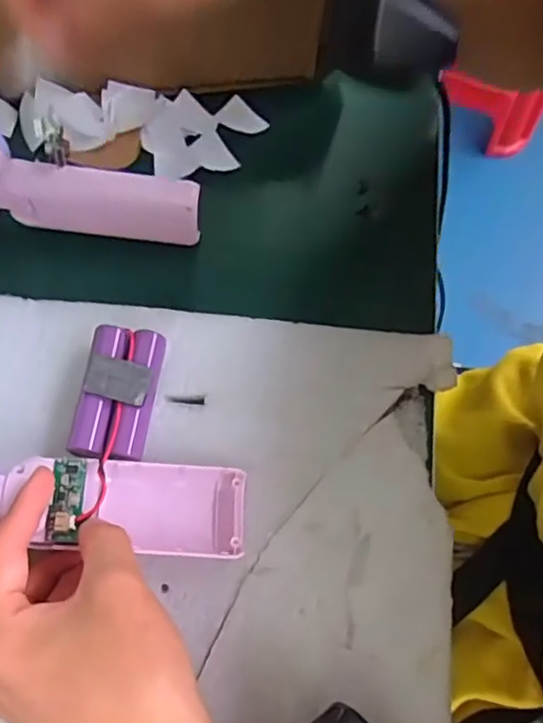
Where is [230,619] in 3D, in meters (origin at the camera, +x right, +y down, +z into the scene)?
(-0.018, 0.117, 0.259)

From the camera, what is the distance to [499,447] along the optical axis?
42.7 centimetres

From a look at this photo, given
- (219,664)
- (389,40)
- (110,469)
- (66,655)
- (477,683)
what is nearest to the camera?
(66,655)

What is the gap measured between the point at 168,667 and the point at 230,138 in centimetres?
31.5

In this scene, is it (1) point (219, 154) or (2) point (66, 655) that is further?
(1) point (219, 154)

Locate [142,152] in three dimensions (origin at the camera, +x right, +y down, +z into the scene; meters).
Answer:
(-0.079, -0.122, 0.387)

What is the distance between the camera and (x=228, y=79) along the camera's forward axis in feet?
1.358

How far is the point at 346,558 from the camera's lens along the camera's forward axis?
0.275m

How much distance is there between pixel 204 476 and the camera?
0.282 meters

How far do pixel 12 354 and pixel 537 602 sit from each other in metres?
0.349

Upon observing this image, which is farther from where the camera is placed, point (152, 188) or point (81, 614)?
point (152, 188)

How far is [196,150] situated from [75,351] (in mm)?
149

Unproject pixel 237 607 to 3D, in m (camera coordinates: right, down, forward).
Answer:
(-0.015, 0.112, 0.262)

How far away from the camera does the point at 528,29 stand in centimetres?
36.0

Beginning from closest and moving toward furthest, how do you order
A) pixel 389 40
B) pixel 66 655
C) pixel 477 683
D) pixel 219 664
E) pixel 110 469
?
pixel 66 655 < pixel 219 664 < pixel 110 469 < pixel 389 40 < pixel 477 683

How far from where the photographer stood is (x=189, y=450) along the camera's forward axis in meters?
0.298

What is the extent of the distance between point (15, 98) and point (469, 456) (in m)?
0.376

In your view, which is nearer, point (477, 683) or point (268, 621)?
point (268, 621)

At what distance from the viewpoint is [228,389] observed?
316mm

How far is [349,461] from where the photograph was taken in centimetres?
30.0

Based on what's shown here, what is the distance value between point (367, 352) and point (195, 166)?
0.513ft

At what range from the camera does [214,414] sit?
308 millimetres

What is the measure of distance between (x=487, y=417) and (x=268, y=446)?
0.201 m
